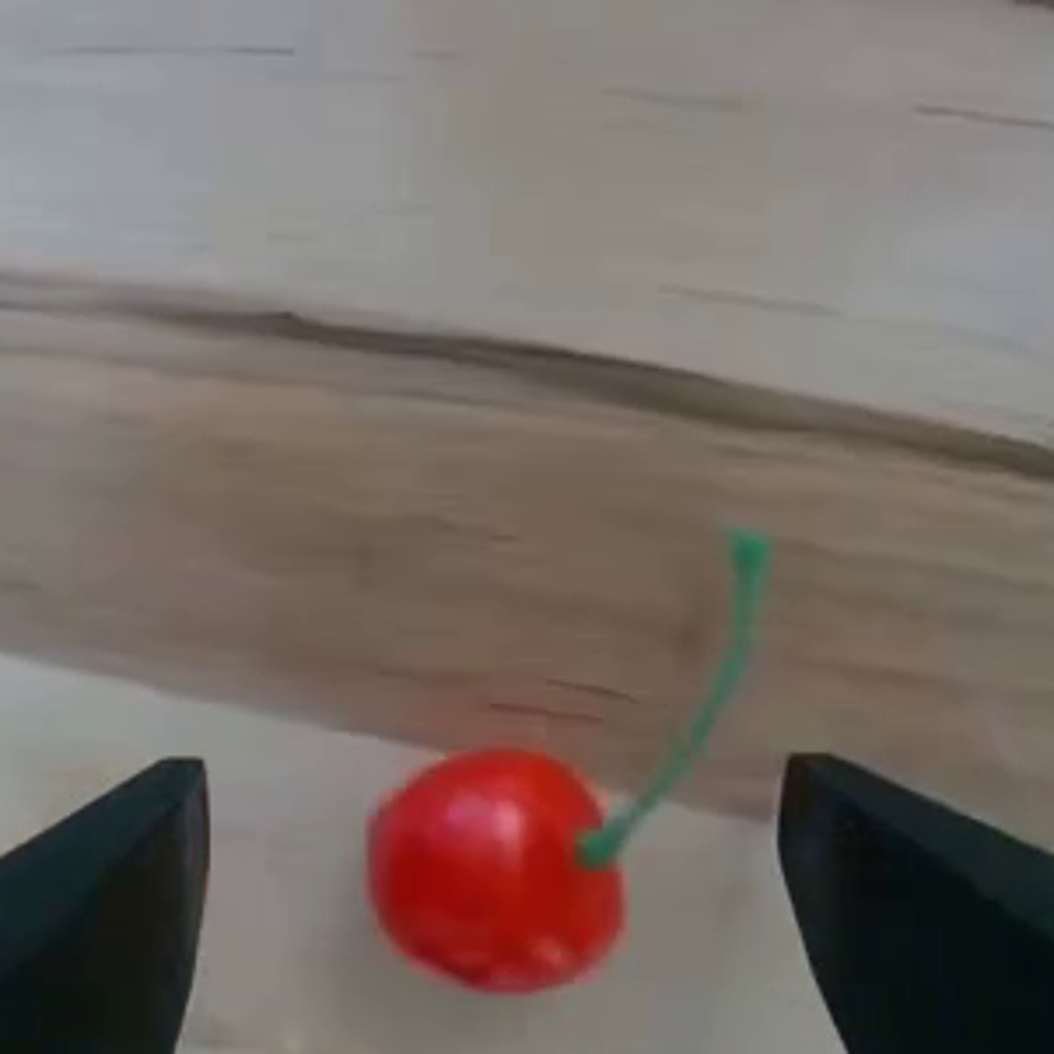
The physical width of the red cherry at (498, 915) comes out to 2.6 cm.
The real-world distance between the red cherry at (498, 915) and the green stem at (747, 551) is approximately 4.3 cm.
